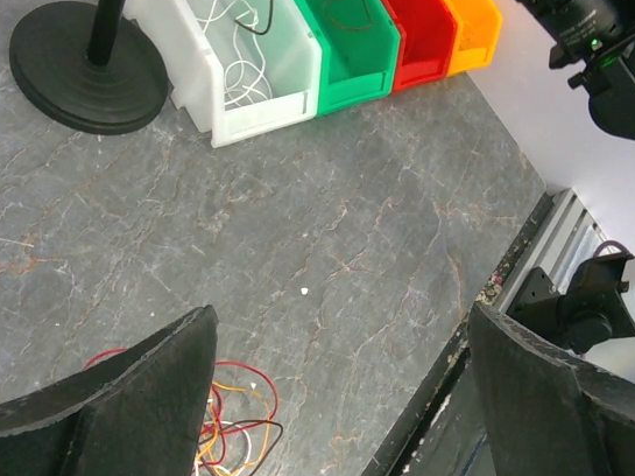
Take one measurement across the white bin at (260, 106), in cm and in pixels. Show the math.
Real size ≈ 13.0 cm
Edges: (170, 77), (296, 7)
Size in pixels = √((296 − 170)² + (77 − 7)²) = 144 px
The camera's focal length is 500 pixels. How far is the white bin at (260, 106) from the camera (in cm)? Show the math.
Distance from the camera = focal length × real size / size in pixels = 500 × 13.0 / 144 = 45.1 cm
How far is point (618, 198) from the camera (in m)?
0.783
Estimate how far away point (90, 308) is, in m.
0.353
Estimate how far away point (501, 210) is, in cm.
68.4
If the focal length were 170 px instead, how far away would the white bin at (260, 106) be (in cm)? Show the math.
Distance from the camera = focal length × real size / size in pixels = 170 × 13.0 / 144 = 15.3 cm
